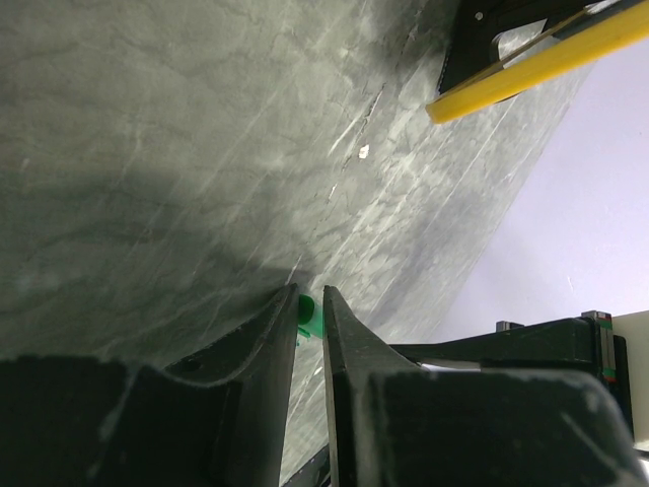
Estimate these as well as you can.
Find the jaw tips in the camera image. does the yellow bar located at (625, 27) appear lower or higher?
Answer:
The yellow bar located at (625, 27) is higher in the camera image.
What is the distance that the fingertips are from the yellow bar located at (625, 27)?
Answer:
Distance is 11.4cm.
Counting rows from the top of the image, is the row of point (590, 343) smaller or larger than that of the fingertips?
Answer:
The row number is larger for point (590, 343).
